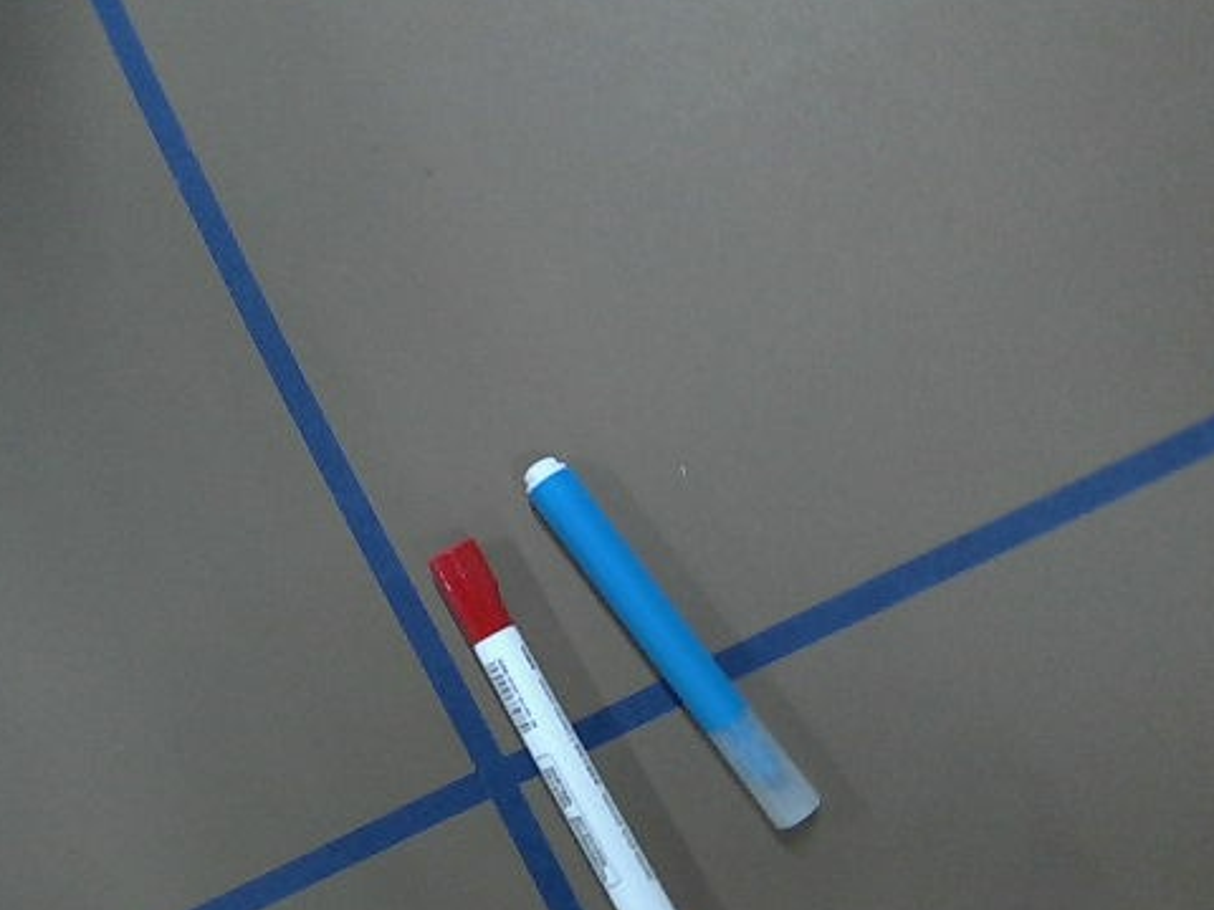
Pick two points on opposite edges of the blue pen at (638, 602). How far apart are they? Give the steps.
Real size ≈ 13.2 cm
Endpoints: (534, 464), (802, 819)
Size in pixels = √((802 - 534)² + (819 - 464)²) = 445 px
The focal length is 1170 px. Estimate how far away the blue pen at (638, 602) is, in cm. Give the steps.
Depth = focal length · real size / size in pixels = 1170 · 13.2 / 445 = 34.7 cm
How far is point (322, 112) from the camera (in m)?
0.388
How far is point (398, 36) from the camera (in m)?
0.383
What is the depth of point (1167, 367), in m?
0.333
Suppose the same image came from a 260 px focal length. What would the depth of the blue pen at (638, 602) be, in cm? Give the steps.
Depth = focal length · real size / size in pixels = 260 · 13.2 / 445 = 7.7 cm
